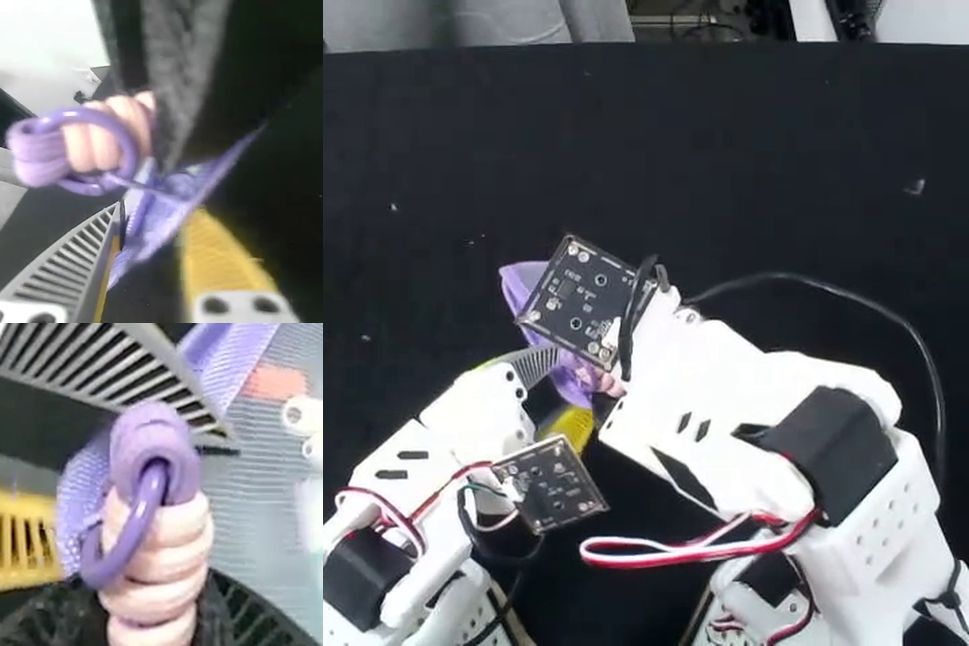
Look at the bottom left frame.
Order the spot at <160, 357> and the spot at <139, 585> by distance to the camera: which is closest? Format: JSON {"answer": "spot at <139, 585>"}
Which sits closer to the camera, the spot at <74, 337> or the spot at <250, 623>, in this frame? Format: JSON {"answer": "spot at <250, 623>"}
What's the camera's distance to the spot at <94, 346> (cm)? Format: JSON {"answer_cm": 14}
Can you tell how far the spot at <55, 323> is from the camera (cm)? Format: JSON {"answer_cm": 14}
What's the distance between the spot at <139, 585> and the spot at <55, 323> (cm)? Format: JSON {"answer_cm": 5}
Now find how far the spot at <74, 337> is from the spot at <250, 623>. In cm, please. Format: JSON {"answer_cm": 6}
